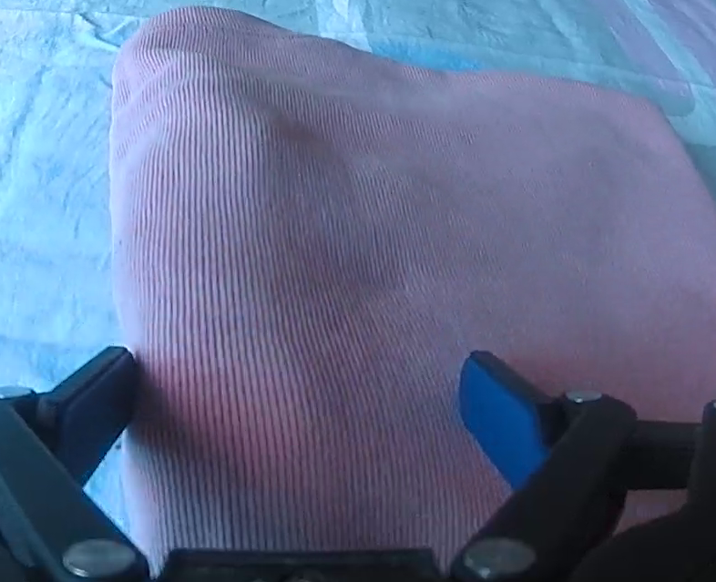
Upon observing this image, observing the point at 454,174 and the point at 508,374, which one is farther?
the point at 454,174

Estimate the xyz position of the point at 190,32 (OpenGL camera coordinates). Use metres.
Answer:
(-0.063, 0.097, -0.237)

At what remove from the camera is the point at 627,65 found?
37.5 cm

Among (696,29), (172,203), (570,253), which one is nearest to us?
(172,203)

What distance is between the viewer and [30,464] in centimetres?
7.9

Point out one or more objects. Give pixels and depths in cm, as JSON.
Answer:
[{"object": "pink ribbed garment", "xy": [364, 224], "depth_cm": 18.2}]

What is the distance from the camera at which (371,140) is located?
0.682ft

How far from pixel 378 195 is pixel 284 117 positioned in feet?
0.121

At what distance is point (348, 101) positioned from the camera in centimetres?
21.9

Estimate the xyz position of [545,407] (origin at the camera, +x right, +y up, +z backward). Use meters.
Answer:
(0.031, -0.020, -0.109)

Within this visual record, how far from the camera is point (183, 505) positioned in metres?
0.128

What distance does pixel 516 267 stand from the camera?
0.190 metres

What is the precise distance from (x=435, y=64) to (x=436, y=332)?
21.5 cm

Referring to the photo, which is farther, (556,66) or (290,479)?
(556,66)

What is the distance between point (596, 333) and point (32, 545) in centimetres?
15.6

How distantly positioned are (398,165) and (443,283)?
0.150 feet

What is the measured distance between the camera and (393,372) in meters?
0.154

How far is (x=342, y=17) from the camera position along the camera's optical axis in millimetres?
356
